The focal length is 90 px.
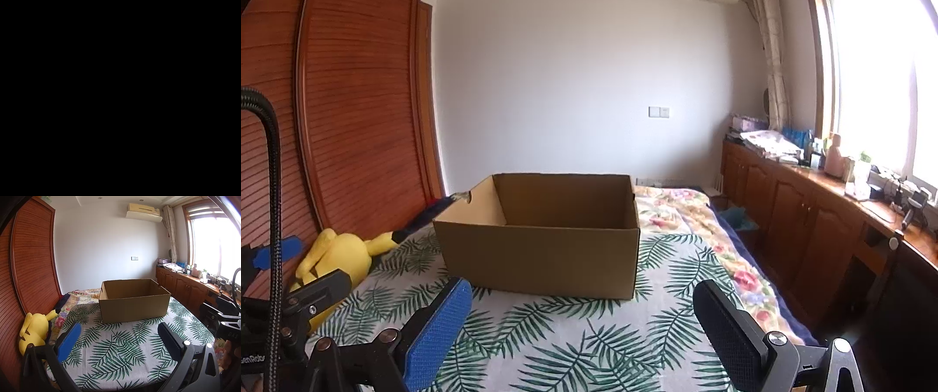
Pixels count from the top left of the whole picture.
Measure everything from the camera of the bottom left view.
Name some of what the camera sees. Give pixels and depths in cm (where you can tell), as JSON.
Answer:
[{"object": "open brown cardboard box", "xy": [134, 308], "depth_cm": 36.0}, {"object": "wooden wardrobe", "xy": [30, 264]}, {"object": "leaf-print cloth", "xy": [117, 350], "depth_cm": 26.7}, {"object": "yellow plush toy", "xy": [34, 331]}]

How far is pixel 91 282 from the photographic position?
2116 mm

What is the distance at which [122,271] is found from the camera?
83.79 inches

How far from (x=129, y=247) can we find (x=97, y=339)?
2053 mm

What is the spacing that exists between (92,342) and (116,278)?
6.485ft

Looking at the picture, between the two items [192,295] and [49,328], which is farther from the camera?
[192,295]

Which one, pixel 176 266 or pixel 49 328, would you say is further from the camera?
pixel 176 266

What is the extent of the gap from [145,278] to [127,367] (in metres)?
2.270

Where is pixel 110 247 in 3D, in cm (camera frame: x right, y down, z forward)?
(-21.4, -107.0, 183.9)

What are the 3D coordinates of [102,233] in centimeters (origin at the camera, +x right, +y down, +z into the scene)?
(-38.0, -137.7, 166.1)

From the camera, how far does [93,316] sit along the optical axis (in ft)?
1.416

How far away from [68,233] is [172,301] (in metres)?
2.293

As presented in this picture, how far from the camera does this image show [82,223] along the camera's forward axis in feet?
4.788

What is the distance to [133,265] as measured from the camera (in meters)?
2.094

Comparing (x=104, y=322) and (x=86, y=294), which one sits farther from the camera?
(x=86, y=294)

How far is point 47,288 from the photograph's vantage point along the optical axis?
0.825m

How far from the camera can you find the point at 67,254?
1.724 metres

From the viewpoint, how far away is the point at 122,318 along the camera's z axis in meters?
0.378
